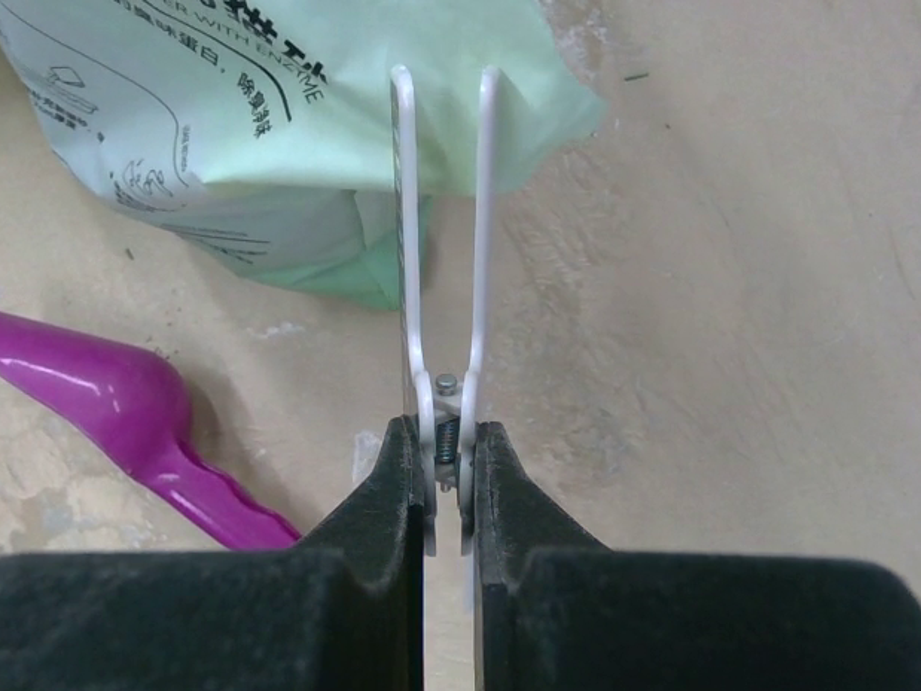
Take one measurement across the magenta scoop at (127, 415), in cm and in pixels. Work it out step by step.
Physical span ≈ 4.6 cm
Opposite edges: (102, 449), (168, 363)
Span in pixels = √((168 - 102)² + (449 - 363)²) = 108 px
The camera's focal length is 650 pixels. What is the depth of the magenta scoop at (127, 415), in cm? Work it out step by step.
Distance = focal length × physical span / span in pixels = 650 × 4.6 / 108 = 27.7 cm
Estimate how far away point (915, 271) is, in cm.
30.4
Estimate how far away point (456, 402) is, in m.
0.133
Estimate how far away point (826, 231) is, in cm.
31.0
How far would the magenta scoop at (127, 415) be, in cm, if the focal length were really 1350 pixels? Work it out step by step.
Distance = focal length × physical span / span in pixels = 1350 × 4.6 / 108 = 57.5 cm
